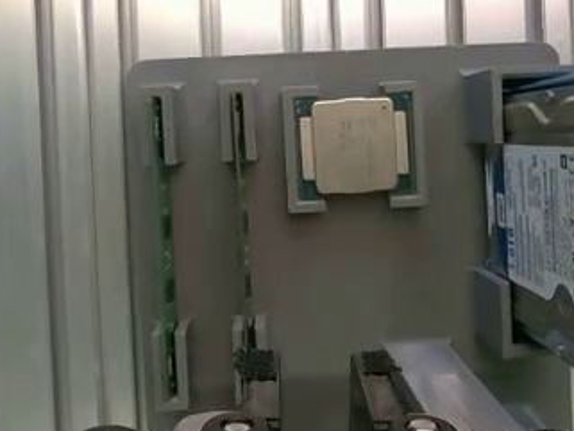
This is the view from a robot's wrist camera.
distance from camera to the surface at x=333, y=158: 32.2 centimeters
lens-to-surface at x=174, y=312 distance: 33.2 centimeters
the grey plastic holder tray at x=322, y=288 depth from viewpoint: 34.2 centimeters
